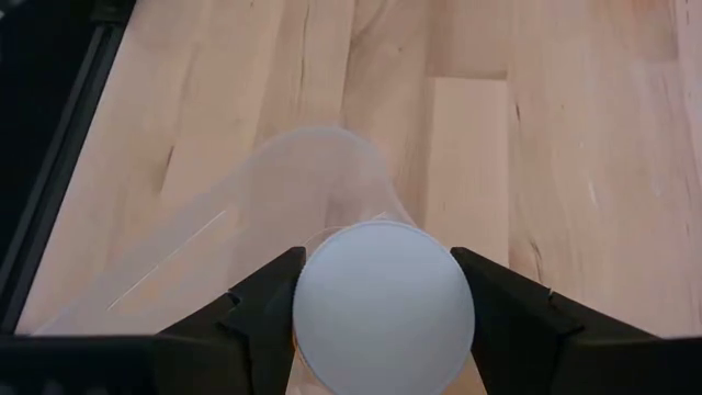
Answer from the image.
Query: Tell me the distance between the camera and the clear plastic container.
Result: 0.189 m
